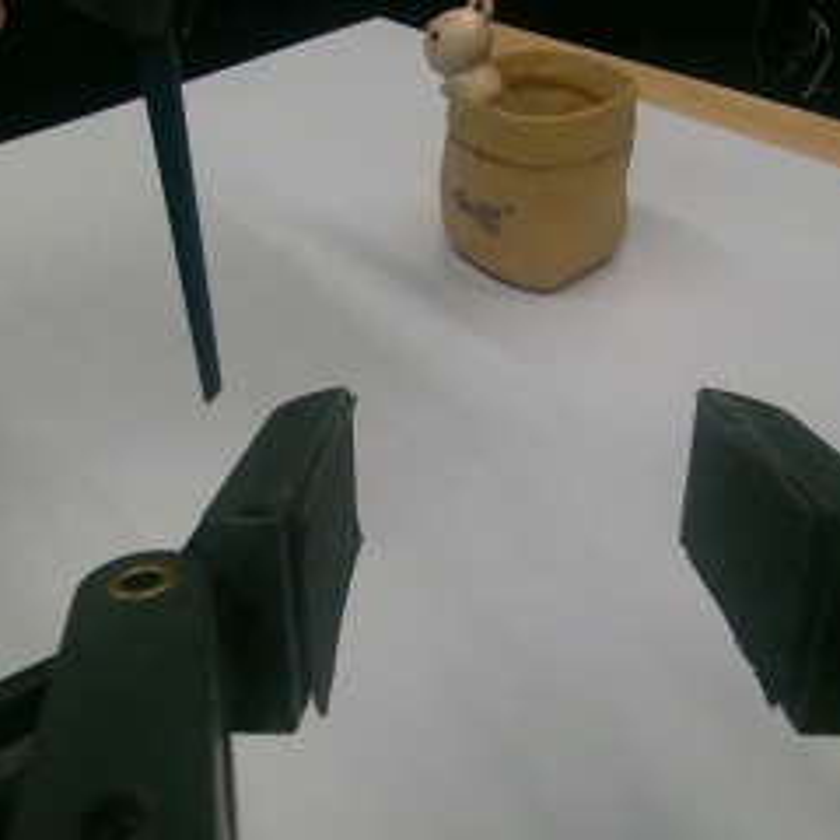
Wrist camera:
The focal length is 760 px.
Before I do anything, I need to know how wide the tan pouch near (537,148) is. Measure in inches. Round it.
about 3 in
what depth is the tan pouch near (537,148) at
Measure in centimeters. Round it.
about 28 cm
